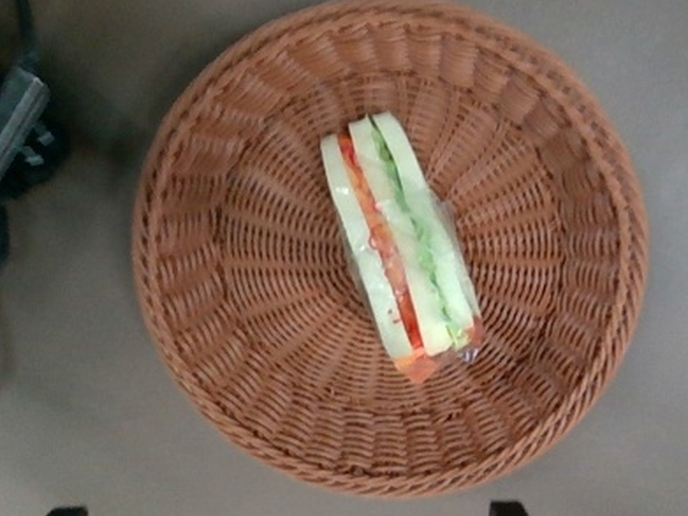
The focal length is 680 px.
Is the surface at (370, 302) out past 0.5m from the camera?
nope

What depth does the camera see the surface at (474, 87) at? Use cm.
The surface at (474, 87) sits about 39.1cm away.

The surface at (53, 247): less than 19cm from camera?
nope

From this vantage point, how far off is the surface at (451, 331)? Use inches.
The surface at (451, 331) sits about 12.3in away.

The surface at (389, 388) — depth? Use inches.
Somewhere near 17.6in.

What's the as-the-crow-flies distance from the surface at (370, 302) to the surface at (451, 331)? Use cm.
I'd say 4.3cm.

